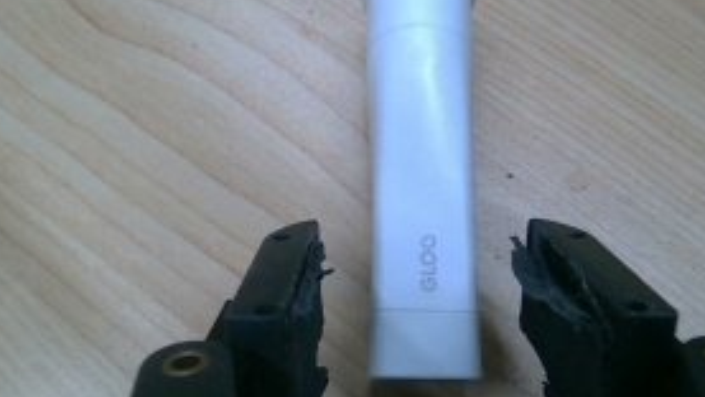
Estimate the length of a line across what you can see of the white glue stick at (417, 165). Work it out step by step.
Actual size ≈ 1.9 cm
Edge pixels: (372, 166), (469, 165)
Size in the image = √((469 - 372)² + (166 - 165)²) = 97 px
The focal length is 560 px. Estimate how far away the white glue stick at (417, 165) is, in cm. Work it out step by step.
Distance = focal length × actual size / size in the image = 560 × 1.9 / 97 = 11.0 cm
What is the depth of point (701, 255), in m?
0.125
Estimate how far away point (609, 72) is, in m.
0.141
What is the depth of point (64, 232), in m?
0.122
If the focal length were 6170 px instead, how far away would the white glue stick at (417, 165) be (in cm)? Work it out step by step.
Distance = focal length × actual size / size in the image = 6170 × 1.9 / 97 = 120.9 cm
